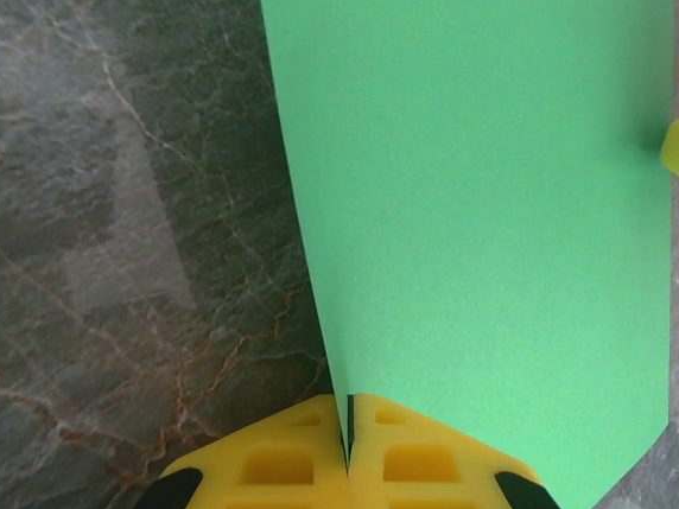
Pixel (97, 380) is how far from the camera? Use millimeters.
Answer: 71 millimeters, roughly.
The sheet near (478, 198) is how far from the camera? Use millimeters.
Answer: 115 millimeters, roughly.
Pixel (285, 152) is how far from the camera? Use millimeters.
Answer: 84 millimeters, roughly.
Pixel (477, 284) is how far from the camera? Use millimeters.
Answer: 119 millimeters, roughly.
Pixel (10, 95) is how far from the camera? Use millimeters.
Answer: 60 millimeters, roughly.
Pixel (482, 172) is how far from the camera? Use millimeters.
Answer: 115 millimeters, roughly.
